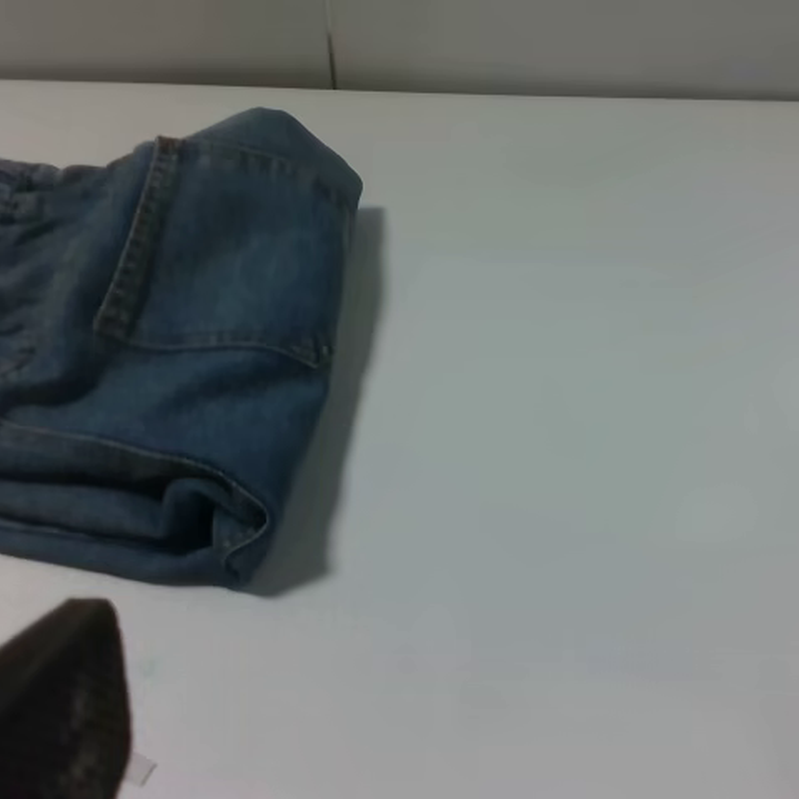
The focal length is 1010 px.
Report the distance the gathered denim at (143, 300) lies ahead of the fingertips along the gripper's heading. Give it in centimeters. Close to 36.5cm.
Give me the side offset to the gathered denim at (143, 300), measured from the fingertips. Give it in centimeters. Looks like 15.1cm to the left.
